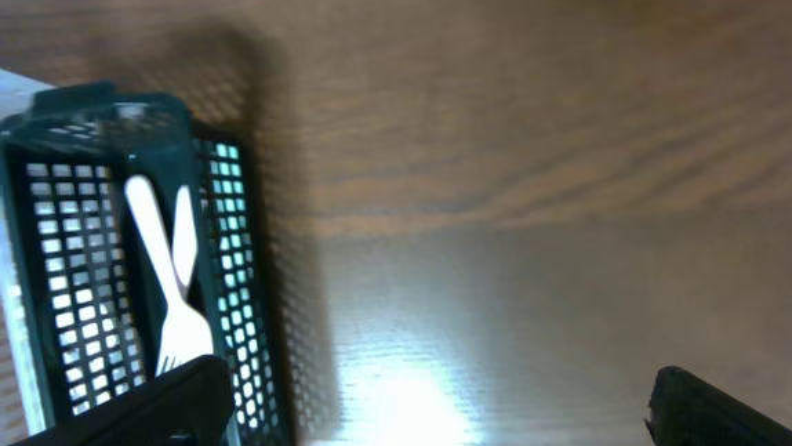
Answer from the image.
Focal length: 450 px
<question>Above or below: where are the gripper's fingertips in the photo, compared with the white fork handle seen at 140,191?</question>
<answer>Below</answer>
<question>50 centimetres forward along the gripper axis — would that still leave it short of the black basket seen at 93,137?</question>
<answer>No</answer>
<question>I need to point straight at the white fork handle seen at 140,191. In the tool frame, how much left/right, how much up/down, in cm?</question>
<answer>Left by 22.8 centimetres, then down by 4.0 centimetres</answer>
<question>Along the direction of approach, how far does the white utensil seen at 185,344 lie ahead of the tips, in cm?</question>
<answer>19.7 centimetres</answer>
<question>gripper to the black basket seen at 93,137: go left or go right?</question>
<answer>Left</answer>
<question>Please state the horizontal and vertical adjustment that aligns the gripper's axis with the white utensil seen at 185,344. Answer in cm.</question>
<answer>Left by 19.2 centimetres, then down by 14.5 centimetres</answer>
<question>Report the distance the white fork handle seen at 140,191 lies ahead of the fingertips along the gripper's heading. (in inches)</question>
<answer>9.7 inches</answer>
